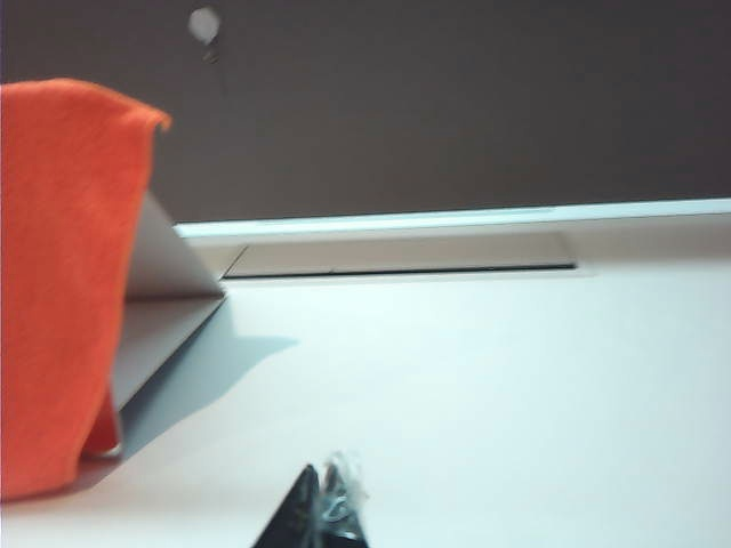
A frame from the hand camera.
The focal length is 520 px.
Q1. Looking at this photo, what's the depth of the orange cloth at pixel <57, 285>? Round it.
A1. 31 cm

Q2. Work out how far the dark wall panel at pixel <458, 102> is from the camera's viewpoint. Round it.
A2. 57 cm

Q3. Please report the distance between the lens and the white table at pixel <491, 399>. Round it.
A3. 36 cm

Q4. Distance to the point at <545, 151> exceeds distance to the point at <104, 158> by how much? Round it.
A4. 28 cm

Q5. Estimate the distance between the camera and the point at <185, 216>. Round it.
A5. 67 cm

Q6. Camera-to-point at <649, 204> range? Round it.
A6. 61 cm

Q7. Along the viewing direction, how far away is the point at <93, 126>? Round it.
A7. 30 cm

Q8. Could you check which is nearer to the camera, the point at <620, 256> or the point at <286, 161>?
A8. The point at <620, 256>

